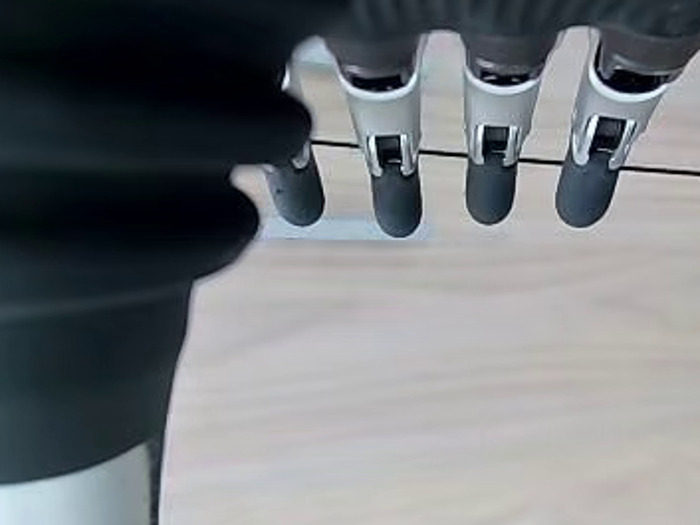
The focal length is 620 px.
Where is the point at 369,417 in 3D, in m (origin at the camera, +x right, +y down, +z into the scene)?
(0.011, 0.079, 0.309)

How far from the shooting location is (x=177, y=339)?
0.065 m

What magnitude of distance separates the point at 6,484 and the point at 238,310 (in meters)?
0.219

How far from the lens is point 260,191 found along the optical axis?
258mm

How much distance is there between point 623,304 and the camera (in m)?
0.356

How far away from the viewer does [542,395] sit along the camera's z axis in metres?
0.350

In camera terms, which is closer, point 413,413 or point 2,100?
point 2,100

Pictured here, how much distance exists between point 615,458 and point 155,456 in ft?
1.272

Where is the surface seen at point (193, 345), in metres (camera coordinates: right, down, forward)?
(-0.067, 0.036, 0.266)

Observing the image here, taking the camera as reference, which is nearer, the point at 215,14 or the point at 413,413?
the point at 215,14

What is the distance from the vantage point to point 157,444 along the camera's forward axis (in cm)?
6.7

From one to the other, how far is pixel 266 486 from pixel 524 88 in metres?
0.234

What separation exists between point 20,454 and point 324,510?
0.929ft

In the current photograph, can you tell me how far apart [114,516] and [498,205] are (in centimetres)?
14.7

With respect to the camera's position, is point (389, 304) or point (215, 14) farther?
point (389, 304)

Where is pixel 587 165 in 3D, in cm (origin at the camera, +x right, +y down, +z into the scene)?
(5.8, -2.3, 15.4)

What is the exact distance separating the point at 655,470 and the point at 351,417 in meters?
0.238

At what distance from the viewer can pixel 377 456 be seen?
31.6 cm

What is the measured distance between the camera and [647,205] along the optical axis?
342 millimetres

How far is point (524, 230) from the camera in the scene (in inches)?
12.49

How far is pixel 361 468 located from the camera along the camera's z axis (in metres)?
0.314
